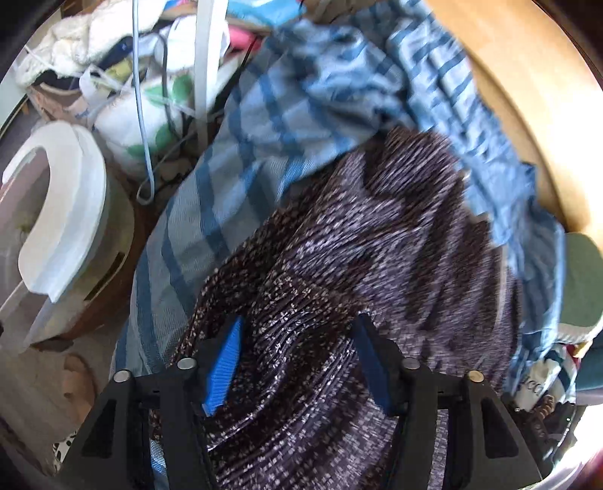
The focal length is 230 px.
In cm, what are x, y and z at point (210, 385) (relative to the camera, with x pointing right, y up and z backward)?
(-3.1, -4.5, -6.8)

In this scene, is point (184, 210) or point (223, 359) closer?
point (223, 359)

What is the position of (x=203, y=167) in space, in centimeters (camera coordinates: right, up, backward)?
(-8.9, 8.2, -19.4)

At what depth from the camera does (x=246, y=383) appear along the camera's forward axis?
0.362 feet

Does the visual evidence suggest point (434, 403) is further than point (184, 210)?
No

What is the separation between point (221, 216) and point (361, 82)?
0.703 feet

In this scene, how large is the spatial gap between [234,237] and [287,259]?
61 millimetres

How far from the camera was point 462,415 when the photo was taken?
4.9 cm

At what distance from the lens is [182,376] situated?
0.066m

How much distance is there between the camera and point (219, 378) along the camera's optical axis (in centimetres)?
7.7

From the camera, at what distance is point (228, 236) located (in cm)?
17.4

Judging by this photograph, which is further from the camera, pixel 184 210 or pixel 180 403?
pixel 184 210

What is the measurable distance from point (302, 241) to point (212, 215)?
0.085m

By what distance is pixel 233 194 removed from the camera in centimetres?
18.1

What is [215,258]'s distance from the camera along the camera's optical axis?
0.554 ft

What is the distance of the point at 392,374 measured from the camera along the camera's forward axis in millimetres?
70

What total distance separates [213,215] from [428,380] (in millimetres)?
177

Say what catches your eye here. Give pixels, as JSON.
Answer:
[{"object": "light blue checked cloth", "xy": [241, 143]}, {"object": "dark speckled knit garment", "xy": [369, 241]}]
